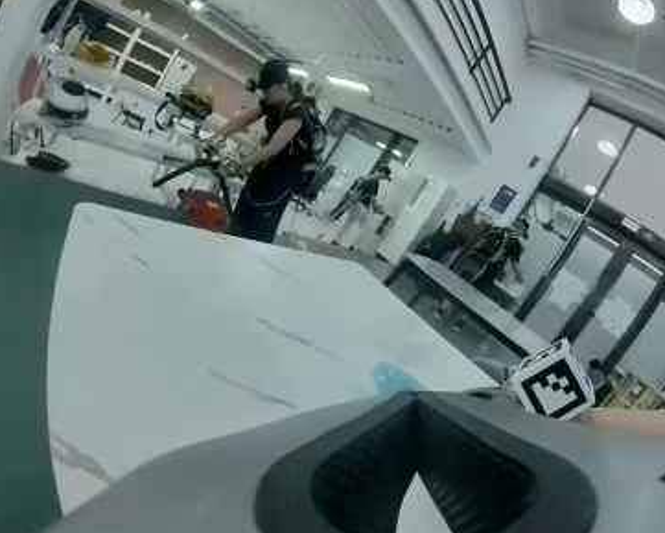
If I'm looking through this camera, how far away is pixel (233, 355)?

30.9 cm

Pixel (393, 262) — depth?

450.6 cm

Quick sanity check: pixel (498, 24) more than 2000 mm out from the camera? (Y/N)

Y

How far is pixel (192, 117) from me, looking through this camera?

187.1 cm

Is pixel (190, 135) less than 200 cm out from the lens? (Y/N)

N

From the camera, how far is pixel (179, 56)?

501.6 cm

